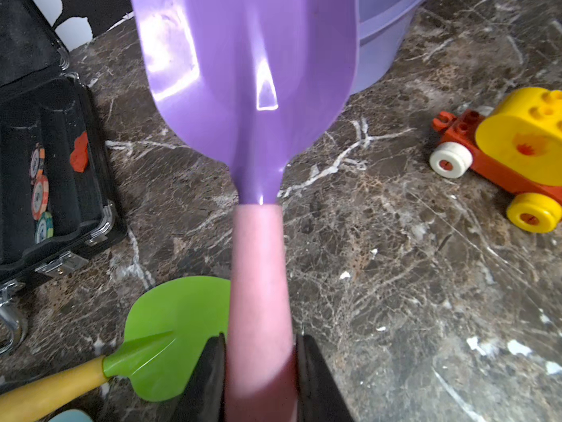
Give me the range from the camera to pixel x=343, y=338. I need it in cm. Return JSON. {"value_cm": 20.0}
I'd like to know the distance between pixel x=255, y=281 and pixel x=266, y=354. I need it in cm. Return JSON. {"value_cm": 1.8}
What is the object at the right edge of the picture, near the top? A toy vehicle made of building blocks
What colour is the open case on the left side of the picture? Black
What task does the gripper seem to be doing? Picking up or moving a toy shovel
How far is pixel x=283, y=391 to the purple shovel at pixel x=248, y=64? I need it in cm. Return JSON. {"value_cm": 9.4}
